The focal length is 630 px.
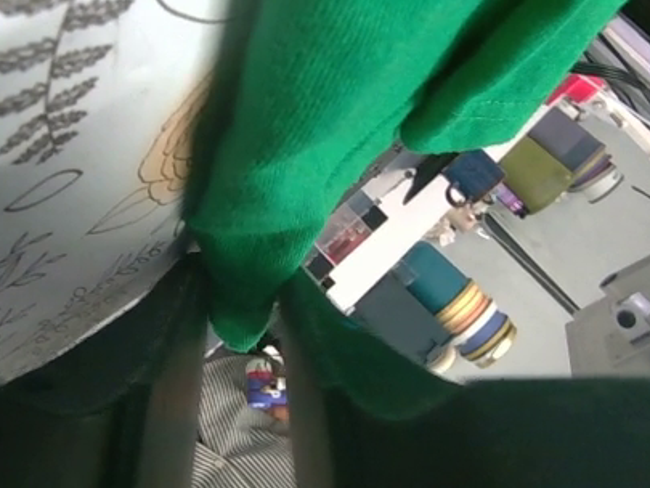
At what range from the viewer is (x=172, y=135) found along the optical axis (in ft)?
0.253

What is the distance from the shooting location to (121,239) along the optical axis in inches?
3.79

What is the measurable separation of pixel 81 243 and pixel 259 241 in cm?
3.4

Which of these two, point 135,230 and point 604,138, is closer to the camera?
point 135,230

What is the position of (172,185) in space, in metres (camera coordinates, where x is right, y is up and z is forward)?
(-0.023, 0.009, 0.094)

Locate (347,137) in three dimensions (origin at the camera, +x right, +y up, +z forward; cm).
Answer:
(0.3, 1.6, 9.4)

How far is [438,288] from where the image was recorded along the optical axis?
8.390 feet

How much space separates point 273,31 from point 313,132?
0.018 m

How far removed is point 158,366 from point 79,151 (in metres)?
0.034

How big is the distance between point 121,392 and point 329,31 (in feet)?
0.151

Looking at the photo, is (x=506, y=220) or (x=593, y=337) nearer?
(x=593, y=337)

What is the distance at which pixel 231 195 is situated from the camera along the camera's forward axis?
0.309ft

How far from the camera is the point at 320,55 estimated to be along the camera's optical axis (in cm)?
6.7

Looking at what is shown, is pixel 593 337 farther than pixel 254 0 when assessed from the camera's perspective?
Yes

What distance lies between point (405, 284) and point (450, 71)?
7.991 ft

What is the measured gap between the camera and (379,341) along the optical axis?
9.7 cm

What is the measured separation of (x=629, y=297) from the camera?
92.3 cm

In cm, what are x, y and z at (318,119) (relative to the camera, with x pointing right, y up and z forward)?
(-0.1, 1.5, 7.8)

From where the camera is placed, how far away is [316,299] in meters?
0.115

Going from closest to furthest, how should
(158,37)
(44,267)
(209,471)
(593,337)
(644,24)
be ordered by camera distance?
(158,37) → (44,267) → (644,24) → (209,471) → (593,337)

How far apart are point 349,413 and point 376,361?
2.5 centimetres

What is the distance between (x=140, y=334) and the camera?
0.308 ft

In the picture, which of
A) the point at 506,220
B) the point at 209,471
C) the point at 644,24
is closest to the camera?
the point at 644,24
